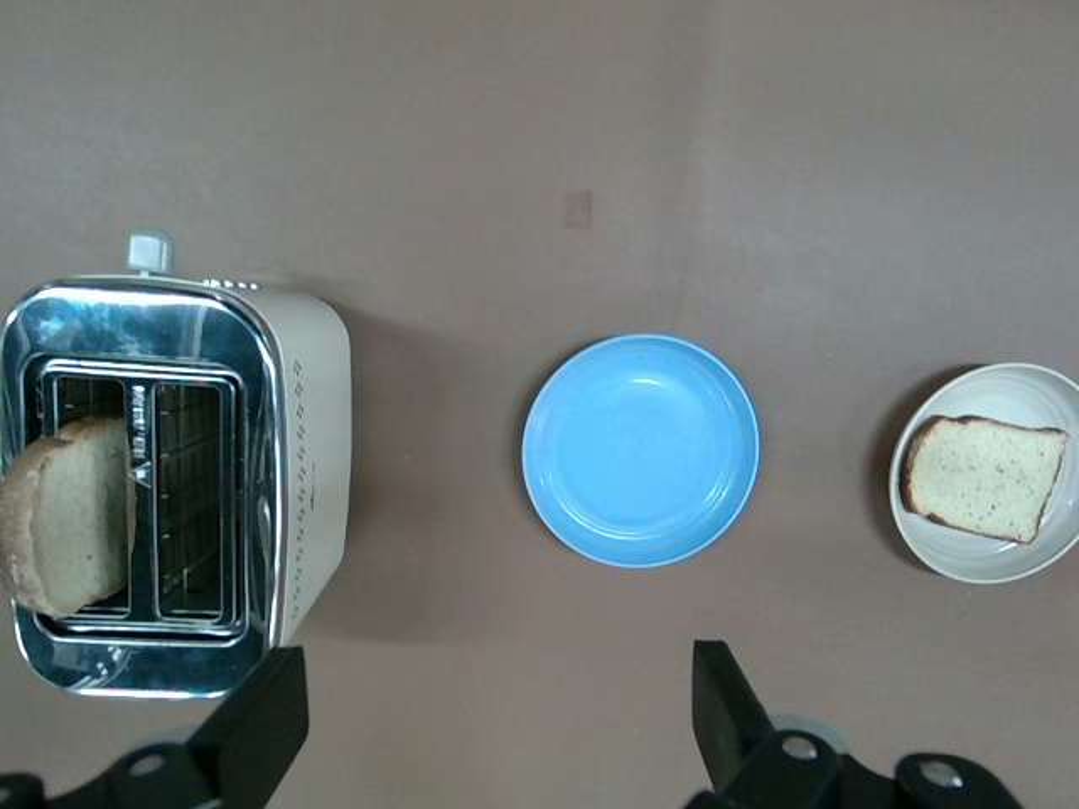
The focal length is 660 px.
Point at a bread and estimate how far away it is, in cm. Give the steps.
Location: (64, 489)
Edge pixels: (66, 425), (66, 616)
Size in pixels = 616 - 425 = 191 px
Real size ≈ 10.3 cm
Depth = focal length × real size / size in pixels = 660 × 10.3 / 191 = 35.6 cm
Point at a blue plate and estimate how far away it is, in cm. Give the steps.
Location: (643, 439)
Edge pixels: (523, 450), (757, 450)
Size in pixels = 757 - 523 = 234 px
Real size ≈ 19.7 cm
Depth = focal length × real size / size in pixels = 660 × 19.7 / 234 = 55.6 cm
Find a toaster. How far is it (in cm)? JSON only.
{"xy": [226, 375], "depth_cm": 35.6}
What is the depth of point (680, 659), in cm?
59.9
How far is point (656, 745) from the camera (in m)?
0.612
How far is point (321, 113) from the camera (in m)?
0.507
